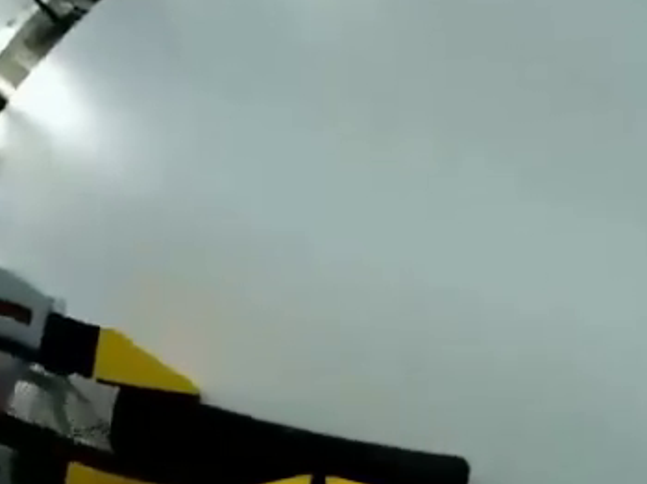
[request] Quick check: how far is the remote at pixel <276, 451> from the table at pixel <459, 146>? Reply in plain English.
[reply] My estimate is 15.1 centimeters.
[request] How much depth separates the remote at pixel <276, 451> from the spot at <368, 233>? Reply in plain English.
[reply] About 4.5 centimeters further away.
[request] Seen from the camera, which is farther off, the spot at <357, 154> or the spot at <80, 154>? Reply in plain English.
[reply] The spot at <80, 154> is the more distant one.
